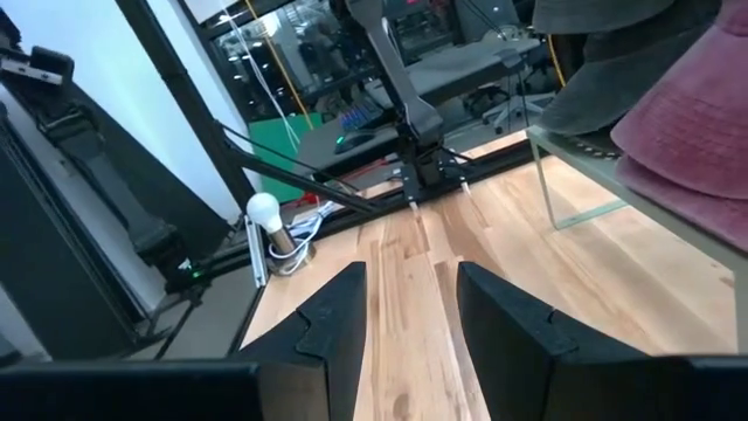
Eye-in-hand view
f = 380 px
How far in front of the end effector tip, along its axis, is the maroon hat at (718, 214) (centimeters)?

8.6 cm

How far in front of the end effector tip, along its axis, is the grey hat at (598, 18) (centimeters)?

25.3 cm

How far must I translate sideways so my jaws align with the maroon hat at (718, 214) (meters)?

right: 0.164 m

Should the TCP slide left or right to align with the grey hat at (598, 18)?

right

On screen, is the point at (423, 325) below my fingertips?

yes

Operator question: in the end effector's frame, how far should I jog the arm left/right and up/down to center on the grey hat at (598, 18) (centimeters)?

right: 17.0 cm, up: 9.6 cm

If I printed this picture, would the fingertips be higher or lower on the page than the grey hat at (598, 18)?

lower

